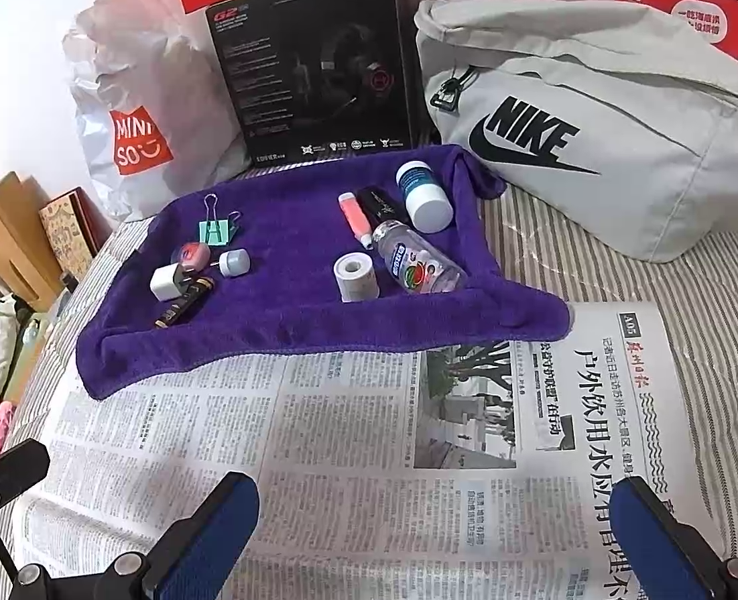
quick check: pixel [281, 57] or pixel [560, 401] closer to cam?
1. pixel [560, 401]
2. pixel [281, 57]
1. pixel [560, 401]
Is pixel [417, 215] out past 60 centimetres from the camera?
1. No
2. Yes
1. No
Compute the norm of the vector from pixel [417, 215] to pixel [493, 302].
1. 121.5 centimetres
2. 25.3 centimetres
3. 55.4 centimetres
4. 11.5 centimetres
4. 11.5 centimetres
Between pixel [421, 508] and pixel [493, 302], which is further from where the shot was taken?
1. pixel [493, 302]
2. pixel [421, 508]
1. pixel [493, 302]
